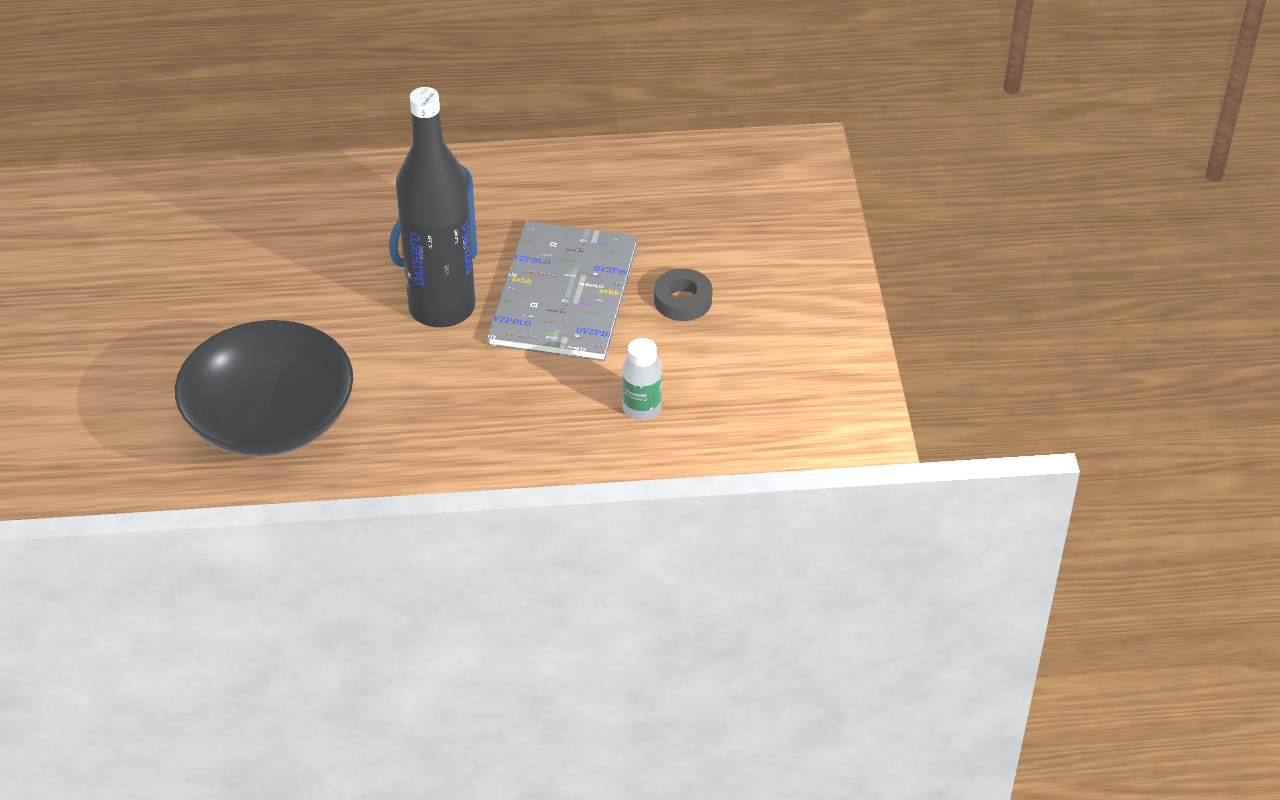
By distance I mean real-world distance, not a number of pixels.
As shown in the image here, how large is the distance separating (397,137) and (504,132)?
0.584 feet

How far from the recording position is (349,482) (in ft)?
7.956

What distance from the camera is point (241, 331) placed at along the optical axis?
2.513 m

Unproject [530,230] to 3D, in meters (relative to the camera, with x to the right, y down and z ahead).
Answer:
(-0.127, -0.197, 2.675)

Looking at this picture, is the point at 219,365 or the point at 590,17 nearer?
the point at 219,365

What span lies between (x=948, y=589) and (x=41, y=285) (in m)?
1.220

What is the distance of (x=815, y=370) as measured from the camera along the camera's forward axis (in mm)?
2539

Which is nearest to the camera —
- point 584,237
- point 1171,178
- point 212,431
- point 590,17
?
point 212,431

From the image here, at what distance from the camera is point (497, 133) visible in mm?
3844

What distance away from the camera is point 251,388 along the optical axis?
8.241 feet

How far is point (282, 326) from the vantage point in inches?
99.08

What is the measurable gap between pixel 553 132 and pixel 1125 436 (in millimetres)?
1096

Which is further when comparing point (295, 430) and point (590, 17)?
point (590, 17)

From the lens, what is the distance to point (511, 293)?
2.603 m

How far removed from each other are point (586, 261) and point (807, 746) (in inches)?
30.71

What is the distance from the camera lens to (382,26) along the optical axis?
4.041 m

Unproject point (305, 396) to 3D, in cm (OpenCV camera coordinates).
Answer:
(-36.3, -0.4, 250.4)

